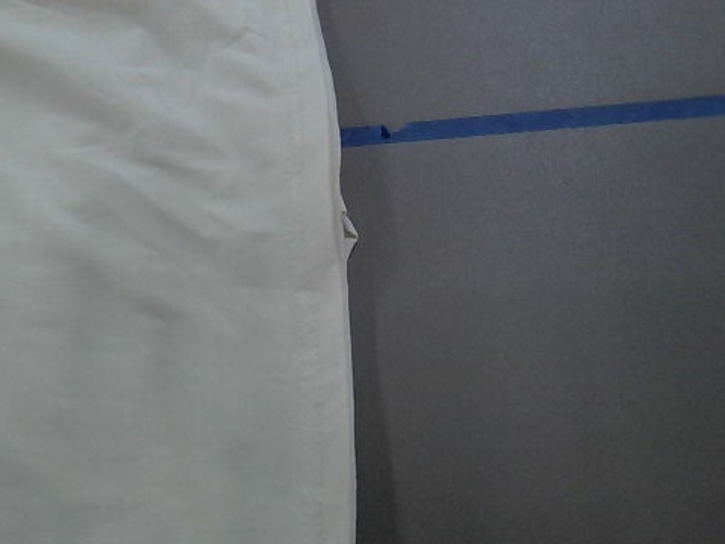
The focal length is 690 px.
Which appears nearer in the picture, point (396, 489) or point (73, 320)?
point (396, 489)

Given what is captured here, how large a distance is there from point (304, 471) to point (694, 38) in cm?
25.7

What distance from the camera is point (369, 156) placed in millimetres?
314

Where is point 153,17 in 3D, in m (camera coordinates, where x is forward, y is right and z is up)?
(0.340, -0.104, 0.127)

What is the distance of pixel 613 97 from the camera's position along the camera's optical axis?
1.030 feet

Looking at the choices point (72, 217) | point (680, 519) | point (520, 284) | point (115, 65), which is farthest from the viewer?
point (115, 65)

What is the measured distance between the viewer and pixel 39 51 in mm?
343

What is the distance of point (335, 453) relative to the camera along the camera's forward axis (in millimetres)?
259

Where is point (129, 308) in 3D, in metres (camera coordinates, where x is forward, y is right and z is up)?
(0.288, -0.099, -0.016)

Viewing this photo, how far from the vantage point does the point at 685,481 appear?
25.4 centimetres

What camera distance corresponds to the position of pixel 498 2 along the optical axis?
338mm

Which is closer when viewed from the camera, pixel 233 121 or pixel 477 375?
pixel 477 375

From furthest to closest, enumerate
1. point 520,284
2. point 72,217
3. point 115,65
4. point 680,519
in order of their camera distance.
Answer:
1. point 115,65
2. point 72,217
3. point 520,284
4. point 680,519

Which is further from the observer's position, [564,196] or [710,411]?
[564,196]

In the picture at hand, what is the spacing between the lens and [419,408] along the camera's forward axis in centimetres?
27.0

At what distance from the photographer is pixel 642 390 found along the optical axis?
0.267 meters

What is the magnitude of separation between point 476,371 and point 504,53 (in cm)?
15.2

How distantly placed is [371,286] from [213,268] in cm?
6.9

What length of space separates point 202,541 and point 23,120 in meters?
0.221

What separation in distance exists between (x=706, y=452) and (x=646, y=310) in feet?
0.185

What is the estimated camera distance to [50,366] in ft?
0.914

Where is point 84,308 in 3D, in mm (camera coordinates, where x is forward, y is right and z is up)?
(288, -119, -16)

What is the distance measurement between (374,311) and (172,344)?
0.277 feet
